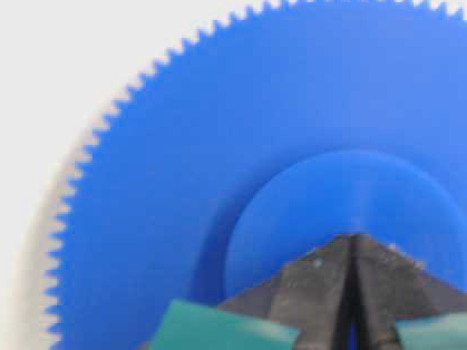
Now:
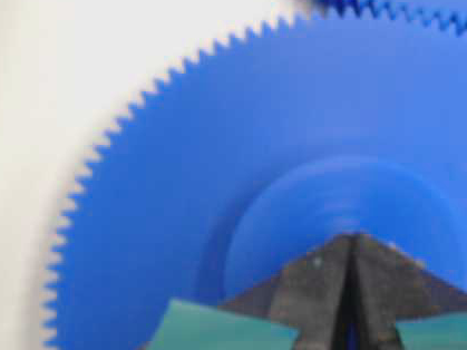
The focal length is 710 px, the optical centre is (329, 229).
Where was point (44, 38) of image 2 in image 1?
out of view
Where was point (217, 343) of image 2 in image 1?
moved
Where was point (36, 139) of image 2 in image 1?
out of view
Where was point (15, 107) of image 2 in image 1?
out of view
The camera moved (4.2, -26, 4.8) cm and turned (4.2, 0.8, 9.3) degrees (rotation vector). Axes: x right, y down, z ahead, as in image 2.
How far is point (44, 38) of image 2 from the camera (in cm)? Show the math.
Match in image 1: out of view, so can't triangulate
Depth by eye ~ 12.9 cm
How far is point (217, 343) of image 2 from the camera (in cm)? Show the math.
Match in image 1: it moved, so can't triangulate
Depth by eye ~ 8.2 cm
